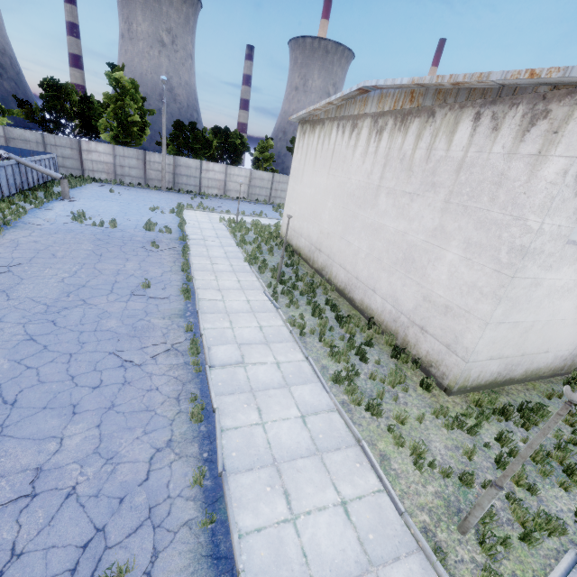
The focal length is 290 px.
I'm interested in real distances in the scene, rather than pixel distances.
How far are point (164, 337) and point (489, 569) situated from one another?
28.6 feet

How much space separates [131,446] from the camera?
222 inches

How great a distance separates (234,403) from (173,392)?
4.95 feet

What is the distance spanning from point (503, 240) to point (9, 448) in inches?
452

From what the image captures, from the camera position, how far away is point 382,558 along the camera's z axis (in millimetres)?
4711

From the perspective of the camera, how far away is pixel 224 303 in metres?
11.5

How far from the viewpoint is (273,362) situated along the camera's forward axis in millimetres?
8695

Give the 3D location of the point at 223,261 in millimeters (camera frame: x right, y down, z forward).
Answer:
(-3519, -1432, 15531)

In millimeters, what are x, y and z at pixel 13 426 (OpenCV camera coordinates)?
(-5304, 2674, 5574)

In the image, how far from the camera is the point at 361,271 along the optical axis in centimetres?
1277

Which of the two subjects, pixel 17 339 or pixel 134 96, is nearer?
pixel 17 339

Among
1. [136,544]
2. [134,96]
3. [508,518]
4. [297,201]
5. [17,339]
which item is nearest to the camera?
[136,544]

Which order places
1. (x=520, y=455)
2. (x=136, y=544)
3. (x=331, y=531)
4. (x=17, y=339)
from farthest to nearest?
(x=17, y=339), (x=331, y=531), (x=520, y=455), (x=136, y=544)

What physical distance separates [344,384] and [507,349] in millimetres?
5032

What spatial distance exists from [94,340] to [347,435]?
7.31m

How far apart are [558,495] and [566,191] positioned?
6.71 metres

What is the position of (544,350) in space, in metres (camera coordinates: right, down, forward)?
(8.51, 2.05, 9.57)

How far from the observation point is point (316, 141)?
1678 centimetres

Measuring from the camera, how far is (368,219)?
40.5 feet

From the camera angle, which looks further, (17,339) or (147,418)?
(17,339)

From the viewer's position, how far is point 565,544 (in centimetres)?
543

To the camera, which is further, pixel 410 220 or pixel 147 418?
pixel 410 220

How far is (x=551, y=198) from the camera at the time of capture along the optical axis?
21.1ft
